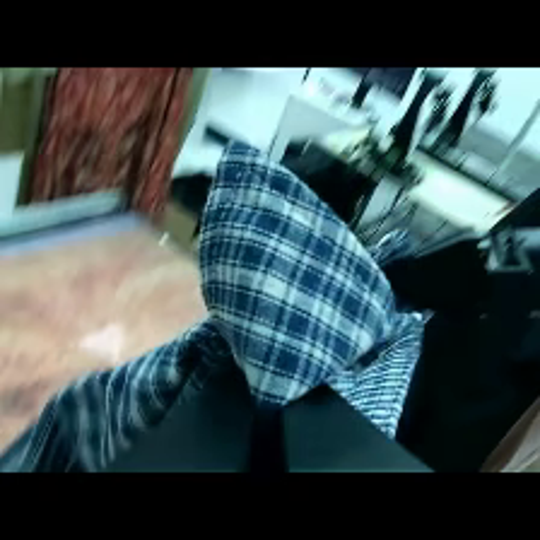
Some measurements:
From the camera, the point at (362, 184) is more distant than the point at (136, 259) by 1.26 meters.
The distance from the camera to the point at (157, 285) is 1.22 meters.
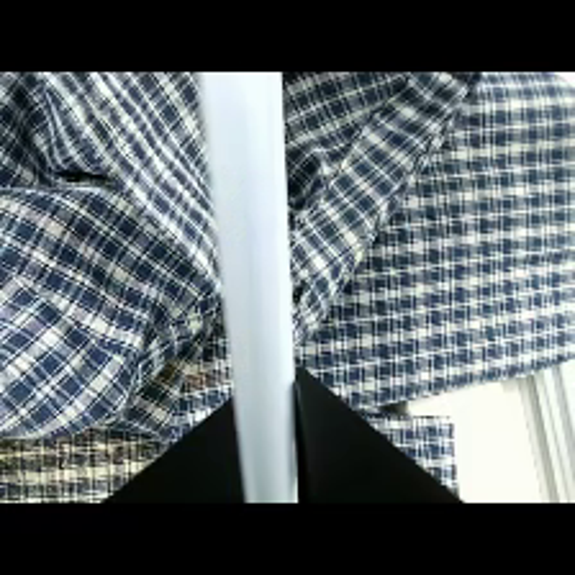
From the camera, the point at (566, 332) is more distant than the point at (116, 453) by 0.04 meters.
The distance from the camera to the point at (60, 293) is 0.20 meters.
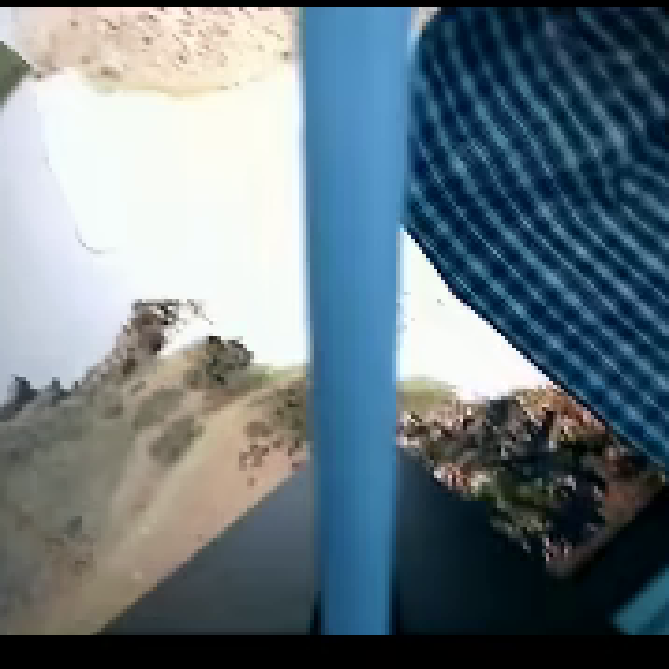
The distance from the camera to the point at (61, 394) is 0.45 meters.
